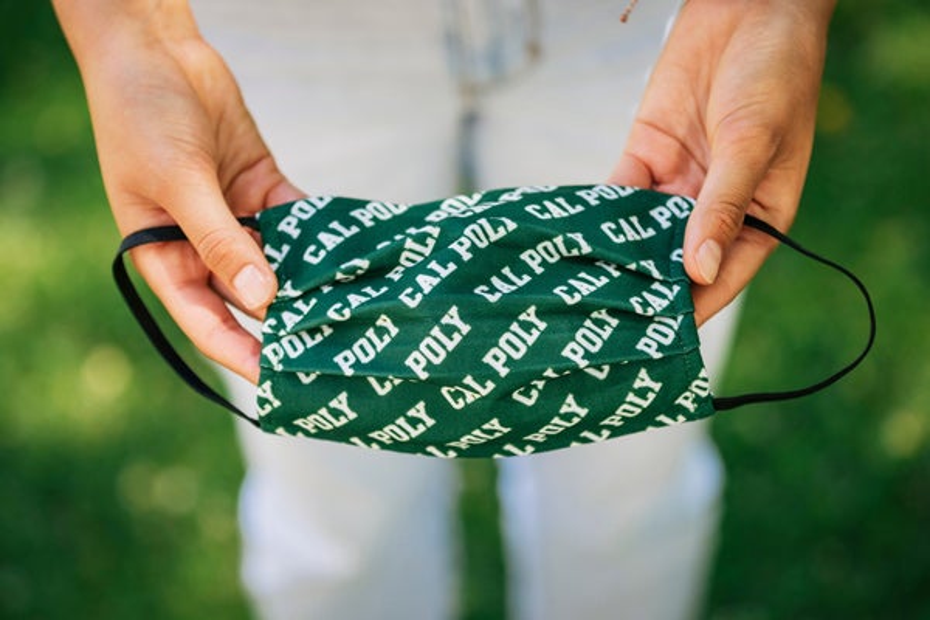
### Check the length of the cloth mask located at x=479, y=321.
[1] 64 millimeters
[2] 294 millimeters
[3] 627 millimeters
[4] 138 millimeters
[2]

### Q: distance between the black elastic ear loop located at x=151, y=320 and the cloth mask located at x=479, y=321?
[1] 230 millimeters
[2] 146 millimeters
[2]

